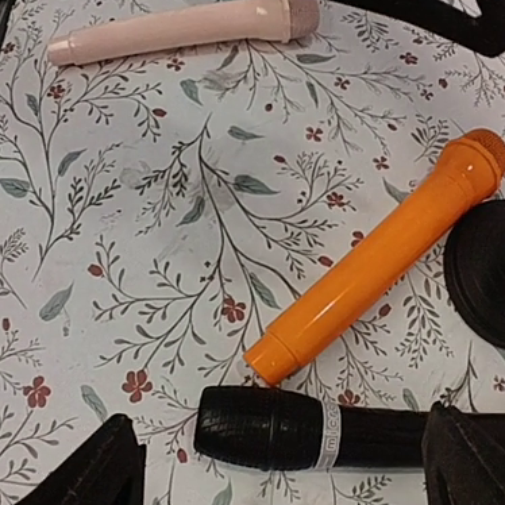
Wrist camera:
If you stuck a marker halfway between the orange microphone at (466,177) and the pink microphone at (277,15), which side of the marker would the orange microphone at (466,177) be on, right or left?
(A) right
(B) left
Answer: (A)
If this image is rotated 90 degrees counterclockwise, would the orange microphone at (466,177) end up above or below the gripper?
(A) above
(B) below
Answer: (A)
